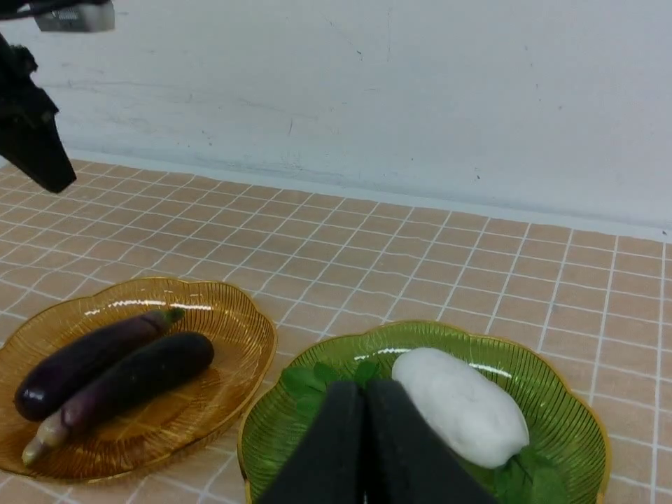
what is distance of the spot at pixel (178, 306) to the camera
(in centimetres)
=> 45.4 centimetres
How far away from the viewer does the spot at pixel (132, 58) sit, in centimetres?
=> 70.8 centimetres
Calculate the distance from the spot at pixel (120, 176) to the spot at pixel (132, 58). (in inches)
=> 5.3 inches
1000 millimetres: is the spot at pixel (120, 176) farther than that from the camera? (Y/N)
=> N
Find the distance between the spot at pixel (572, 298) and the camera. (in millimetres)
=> 478 millimetres
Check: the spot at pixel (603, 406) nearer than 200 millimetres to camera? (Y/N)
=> N
